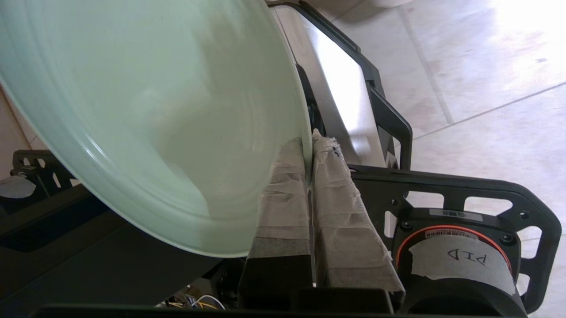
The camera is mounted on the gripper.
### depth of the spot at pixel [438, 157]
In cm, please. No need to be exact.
68

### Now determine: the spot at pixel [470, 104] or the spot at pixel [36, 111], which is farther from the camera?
spot at pixel [470, 104]

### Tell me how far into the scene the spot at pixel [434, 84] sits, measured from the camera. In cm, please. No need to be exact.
62

